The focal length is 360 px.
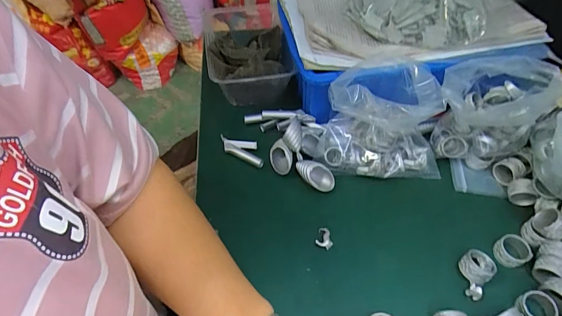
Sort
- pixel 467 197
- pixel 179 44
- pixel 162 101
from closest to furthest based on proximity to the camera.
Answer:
pixel 467 197
pixel 162 101
pixel 179 44

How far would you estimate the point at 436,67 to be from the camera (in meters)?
0.390

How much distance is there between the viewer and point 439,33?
1.302 feet

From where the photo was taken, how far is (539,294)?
31.5 centimetres

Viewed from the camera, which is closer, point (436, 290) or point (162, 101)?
point (436, 290)

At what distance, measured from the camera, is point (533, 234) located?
0.353 m

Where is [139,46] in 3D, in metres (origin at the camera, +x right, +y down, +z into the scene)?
(-0.717, -0.562, 1.806)

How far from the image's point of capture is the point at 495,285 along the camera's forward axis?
33.7 cm

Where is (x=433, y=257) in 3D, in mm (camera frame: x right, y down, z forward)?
(150, 97, 351)

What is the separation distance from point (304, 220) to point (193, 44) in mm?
1711

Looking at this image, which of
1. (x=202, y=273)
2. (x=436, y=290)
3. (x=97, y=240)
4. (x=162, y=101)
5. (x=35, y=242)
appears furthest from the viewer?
(x=162, y=101)

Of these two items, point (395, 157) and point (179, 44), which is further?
point (179, 44)

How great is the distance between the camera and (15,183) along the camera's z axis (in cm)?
16.3

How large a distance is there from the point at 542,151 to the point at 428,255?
0.490 ft

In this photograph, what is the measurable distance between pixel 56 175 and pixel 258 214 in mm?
217

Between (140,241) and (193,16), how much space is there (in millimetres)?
1910

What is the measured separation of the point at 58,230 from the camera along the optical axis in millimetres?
179

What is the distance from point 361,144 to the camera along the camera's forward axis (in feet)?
1.295

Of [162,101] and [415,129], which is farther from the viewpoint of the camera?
[162,101]

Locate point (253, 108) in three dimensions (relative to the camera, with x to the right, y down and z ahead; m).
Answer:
(-0.037, -0.066, 0.479)

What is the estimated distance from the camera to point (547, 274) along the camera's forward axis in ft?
1.067

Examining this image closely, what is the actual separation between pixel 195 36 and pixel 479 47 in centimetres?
176.1

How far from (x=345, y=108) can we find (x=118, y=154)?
0.229m
